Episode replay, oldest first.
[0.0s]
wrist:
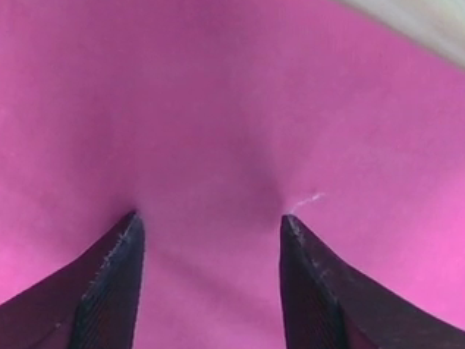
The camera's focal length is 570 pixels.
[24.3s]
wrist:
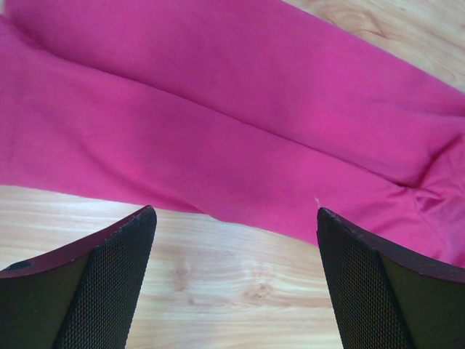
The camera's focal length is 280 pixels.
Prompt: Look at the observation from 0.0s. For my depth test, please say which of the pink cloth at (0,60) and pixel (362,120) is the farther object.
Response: pixel (362,120)

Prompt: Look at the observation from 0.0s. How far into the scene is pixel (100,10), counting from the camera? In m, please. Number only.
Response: 0.123

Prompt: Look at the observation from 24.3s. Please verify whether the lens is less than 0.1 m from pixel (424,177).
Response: no

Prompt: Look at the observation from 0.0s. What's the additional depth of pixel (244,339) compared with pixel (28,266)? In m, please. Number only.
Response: 0.030

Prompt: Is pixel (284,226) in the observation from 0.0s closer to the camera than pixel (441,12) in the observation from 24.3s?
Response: yes

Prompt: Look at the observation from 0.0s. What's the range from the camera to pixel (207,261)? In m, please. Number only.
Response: 0.164

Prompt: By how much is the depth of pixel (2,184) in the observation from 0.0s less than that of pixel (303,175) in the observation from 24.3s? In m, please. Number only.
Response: 0.143

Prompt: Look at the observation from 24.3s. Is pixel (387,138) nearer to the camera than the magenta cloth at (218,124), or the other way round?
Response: magenta cloth at (218,124)

